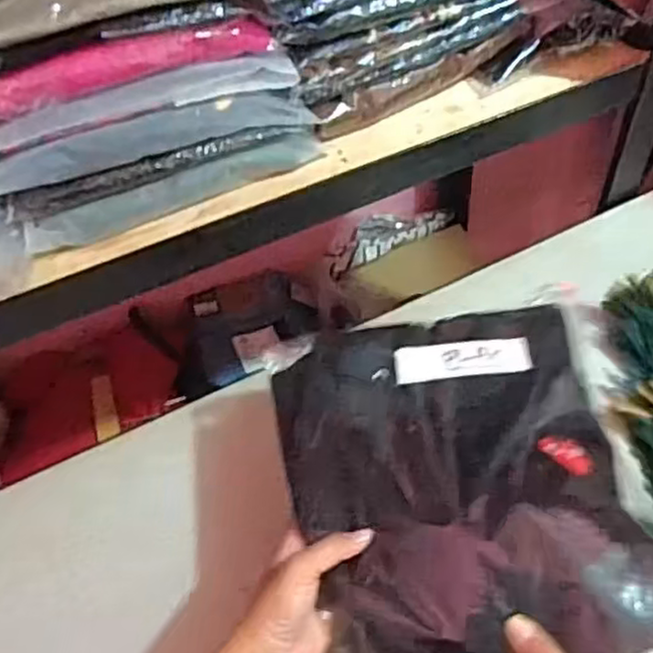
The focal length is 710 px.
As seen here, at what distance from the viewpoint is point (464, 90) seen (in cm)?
71.2

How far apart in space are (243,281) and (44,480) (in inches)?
25.61

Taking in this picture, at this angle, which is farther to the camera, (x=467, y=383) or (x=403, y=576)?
(x=467, y=383)

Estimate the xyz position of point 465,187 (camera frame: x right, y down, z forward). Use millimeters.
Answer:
(263, -263, 1287)

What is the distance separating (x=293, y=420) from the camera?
1.857 feet

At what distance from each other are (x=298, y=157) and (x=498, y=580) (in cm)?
41.1

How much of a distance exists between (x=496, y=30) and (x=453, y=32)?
5.0 centimetres

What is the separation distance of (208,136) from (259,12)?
0.381ft

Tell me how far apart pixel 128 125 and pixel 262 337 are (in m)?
0.717

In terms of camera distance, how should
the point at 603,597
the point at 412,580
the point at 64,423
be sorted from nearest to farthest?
the point at 603,597 < the point at 412,580 < the point at 64,423

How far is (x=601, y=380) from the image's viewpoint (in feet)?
2.253

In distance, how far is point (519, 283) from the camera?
76.7cm

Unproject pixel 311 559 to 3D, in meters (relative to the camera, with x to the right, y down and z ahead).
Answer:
(-0.007, 0.151, 0.484)

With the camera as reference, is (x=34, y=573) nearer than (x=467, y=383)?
No

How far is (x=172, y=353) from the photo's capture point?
50.41 inches

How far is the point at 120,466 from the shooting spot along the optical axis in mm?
692

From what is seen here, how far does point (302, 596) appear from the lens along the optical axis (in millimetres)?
475

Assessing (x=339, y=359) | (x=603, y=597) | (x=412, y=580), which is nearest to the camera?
(x=603, y=597)

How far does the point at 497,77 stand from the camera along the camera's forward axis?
692 millimetres

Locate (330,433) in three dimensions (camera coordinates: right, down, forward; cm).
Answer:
(0.6, 8.0, 55.1)

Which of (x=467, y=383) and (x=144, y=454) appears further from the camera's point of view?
(x=144, y=454)

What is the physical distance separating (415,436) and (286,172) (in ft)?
0.929

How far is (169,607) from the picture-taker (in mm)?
635
